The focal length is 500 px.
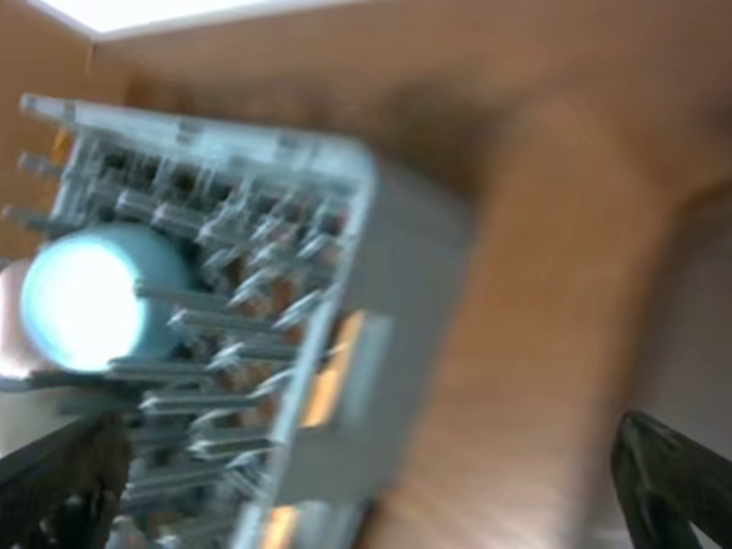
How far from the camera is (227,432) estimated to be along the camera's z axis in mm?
260

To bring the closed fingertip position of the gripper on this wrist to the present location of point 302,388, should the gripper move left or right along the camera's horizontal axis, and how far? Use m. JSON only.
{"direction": "left", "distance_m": 0.025}

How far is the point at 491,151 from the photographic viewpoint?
28.2 centimetres

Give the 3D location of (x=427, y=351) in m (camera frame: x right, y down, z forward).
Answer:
(0.033, 0.041, 0.265)

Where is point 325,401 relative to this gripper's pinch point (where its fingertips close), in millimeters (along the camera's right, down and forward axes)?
(-17, 22, 124)

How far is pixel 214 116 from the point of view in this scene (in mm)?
453

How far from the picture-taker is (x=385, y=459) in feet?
0.86

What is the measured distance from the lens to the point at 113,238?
338mm

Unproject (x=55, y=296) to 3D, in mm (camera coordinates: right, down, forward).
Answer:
(-215, 15, 340)

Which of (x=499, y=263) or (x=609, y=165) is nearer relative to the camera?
(x=609, y=165)

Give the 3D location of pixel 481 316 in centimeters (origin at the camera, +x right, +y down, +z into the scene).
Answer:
(6.3, 2.3, 26.9)

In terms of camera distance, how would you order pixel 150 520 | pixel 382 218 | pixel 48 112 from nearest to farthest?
1. pixel 382 218
2. pixel 150 520
3. pixel 48 112

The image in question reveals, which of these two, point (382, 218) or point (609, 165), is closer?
point (382, 218)

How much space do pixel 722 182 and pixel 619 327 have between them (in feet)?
0.25

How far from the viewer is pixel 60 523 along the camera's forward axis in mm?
81

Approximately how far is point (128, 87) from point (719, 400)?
61.6 centimetres

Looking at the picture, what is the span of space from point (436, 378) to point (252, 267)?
0.17 m

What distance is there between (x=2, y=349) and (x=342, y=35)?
1.247 ft

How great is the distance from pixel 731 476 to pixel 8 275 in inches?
20.42

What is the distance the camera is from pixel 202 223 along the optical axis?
0.38 meters

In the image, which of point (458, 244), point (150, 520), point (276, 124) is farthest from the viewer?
point (276, 124)

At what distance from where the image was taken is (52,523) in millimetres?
80

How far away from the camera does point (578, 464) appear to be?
0.751 ft

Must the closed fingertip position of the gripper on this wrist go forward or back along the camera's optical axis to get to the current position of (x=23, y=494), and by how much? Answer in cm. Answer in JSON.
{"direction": "back", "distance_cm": 2.7}

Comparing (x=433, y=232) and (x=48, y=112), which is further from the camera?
(x=48, y=112)

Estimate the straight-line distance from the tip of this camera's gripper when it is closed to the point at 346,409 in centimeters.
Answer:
13.8

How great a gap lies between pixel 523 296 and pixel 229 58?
354 millimetres
